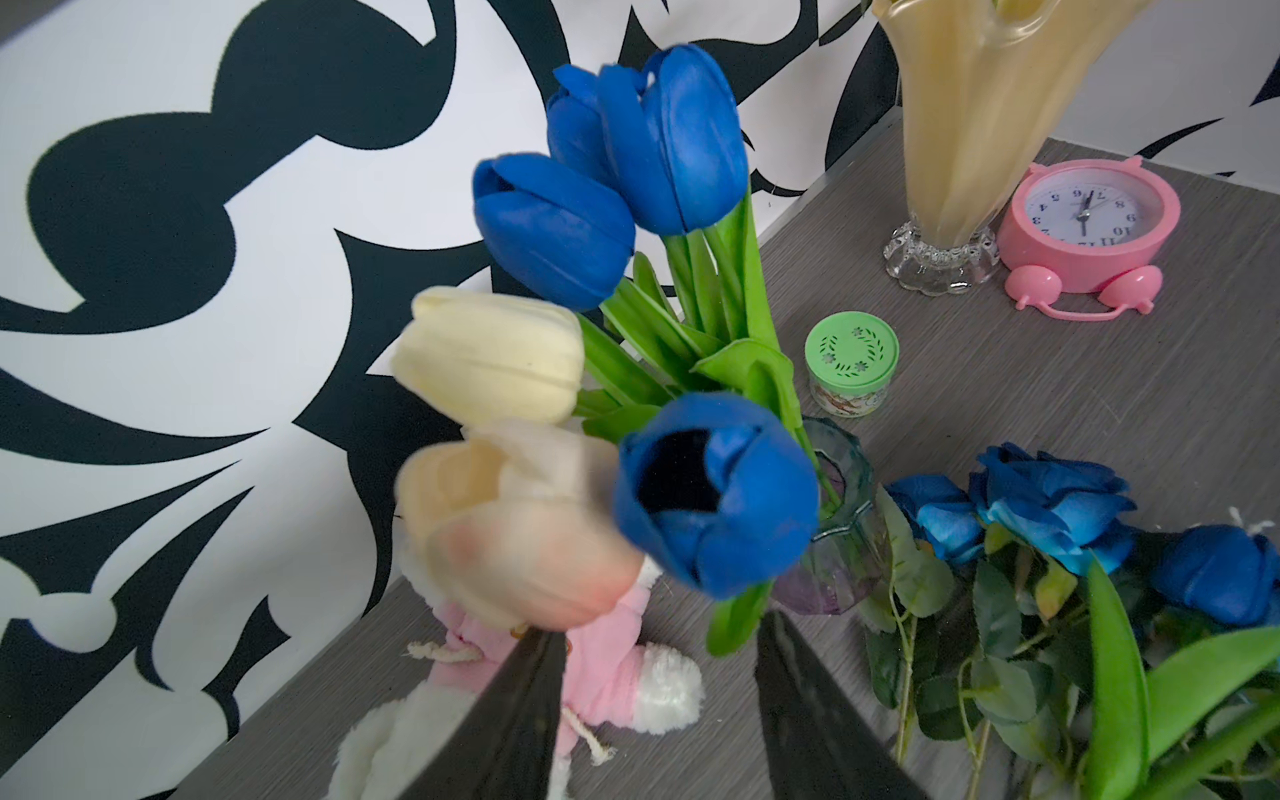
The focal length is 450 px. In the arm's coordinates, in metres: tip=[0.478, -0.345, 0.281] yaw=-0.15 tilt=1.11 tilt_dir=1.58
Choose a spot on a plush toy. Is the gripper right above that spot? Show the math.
Plush toy: at (609, 685)
Spot straight below the gripper: (652, 637)
Offset right in the picture ≈ -0.096 m
Offset up in the picture ≈ 0.005 m, after correcting for the viewing angle (in raw pixels, the point is below the landing spot)
Picture right, in the arm's axes = (cos(yaw), sin(yaw)) = (cos(-0.15), sin(-0.15)) = (0.989, -0.149)
Picture up, in the arm's axes = (-sin(yaw), cos(yaw)) = (0.149, 0.989)
Move = offset right × picture right + offset up × picture up = -0.096 × (0.989, -0.149) + 0.005 × (0.149, 0.989) = (-0.094, 0.019) m
Goal = tip + move = (0.478, -0.345) + (-0.094, 0.019) = (0.384, -0.326) m
Length of the move = √((-0.094)² + 0.019²) = 0.096 m
Lined up (within 0.02 m)? 0.096 ≥ 0.02, so no
